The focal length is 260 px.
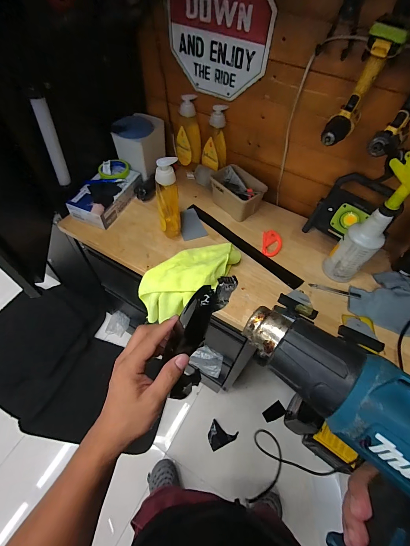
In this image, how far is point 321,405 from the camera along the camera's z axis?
0.195 meters

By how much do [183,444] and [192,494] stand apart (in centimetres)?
67.1

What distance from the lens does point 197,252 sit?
0.723 metres

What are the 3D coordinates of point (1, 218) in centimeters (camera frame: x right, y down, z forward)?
(-40.9, -11.1, 52.1)

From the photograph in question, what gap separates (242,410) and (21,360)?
3.623 ft

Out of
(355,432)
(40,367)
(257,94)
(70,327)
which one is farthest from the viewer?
(70,327)

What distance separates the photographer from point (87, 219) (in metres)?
0.758

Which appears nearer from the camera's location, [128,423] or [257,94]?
[128,423]

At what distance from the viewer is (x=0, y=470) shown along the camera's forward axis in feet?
3.617

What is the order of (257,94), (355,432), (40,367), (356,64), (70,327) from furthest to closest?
(70,327)
(40,367)
(257,94)
(356,64)
(355,432)

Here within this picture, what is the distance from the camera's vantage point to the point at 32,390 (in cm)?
124.7

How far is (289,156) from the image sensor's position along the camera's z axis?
77.3cm

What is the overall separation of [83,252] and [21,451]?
37.92 inches

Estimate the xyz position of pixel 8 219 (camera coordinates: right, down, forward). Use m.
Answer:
(-0.412, -0.113, 0.544)

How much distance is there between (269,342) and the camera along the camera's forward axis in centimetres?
22.4

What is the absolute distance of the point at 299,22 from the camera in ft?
1.854

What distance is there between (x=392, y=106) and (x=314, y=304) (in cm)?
48.7

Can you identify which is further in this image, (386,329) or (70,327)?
(70,327)

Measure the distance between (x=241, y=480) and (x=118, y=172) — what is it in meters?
1.312

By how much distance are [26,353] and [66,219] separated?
2.933 ft

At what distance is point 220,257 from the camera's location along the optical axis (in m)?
0.681

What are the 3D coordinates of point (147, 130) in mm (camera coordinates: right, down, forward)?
(-179, -443, 805)

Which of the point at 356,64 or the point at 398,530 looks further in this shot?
the point at 356,64
